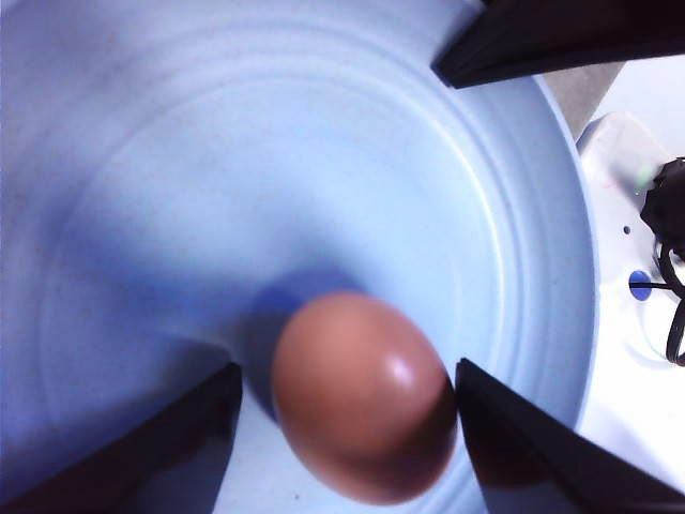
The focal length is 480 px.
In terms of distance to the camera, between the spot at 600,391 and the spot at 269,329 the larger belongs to the spot at 600,391.
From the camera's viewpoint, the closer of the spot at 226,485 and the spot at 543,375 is the spot at 226,485.
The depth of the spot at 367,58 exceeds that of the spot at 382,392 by 0.04 meters.
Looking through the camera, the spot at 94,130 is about 0.12 meters away.
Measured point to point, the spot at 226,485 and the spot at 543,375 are 0.11 meters apart.
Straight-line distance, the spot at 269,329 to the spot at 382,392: 0.05 meters.
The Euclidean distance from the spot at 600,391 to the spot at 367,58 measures 0.26 meters.
